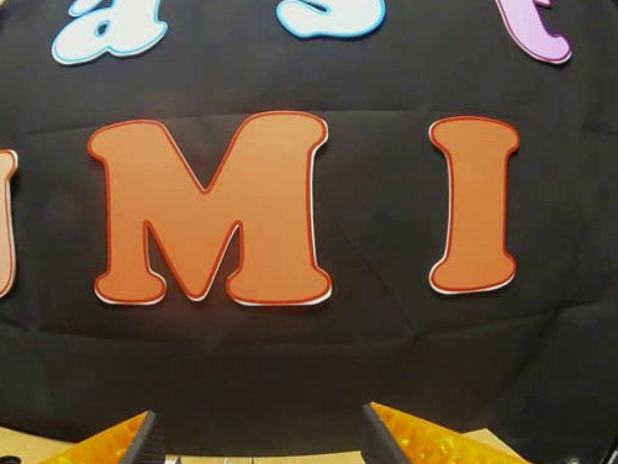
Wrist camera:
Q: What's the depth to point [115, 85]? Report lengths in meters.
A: 0.578
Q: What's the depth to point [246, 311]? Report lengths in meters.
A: 0.586
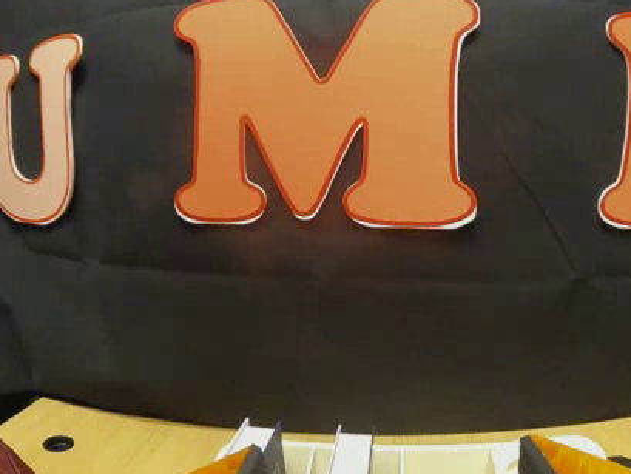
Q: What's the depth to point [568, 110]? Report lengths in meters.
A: 0.517
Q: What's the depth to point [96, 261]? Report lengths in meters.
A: 0.669
